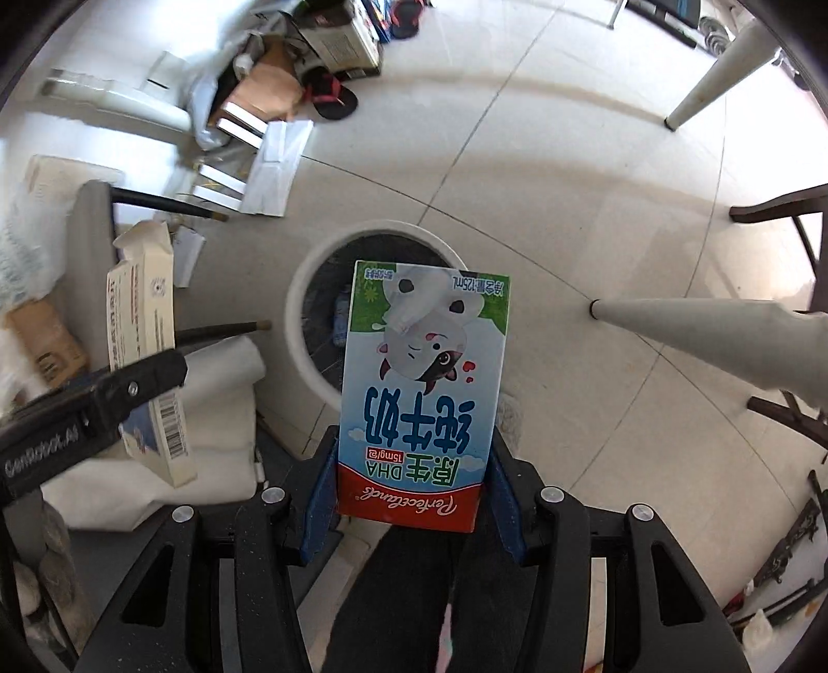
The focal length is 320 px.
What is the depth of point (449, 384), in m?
0.10
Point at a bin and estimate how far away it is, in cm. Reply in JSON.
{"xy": [311, 290], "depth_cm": 41.1}
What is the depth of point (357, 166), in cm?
61.6
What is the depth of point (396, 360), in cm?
9.8
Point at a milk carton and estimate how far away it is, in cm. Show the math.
Position in the image: (422, 394)
Edges: (341, 387), (497, 405)
Span in pixels = √((497 − 341)² + (405 − 387)²) = 157 px
True span ≈ 4.9 cm
Depth = focal length × true span / span in pixels = 320 × 4.9 / 157 = 10.0 cm
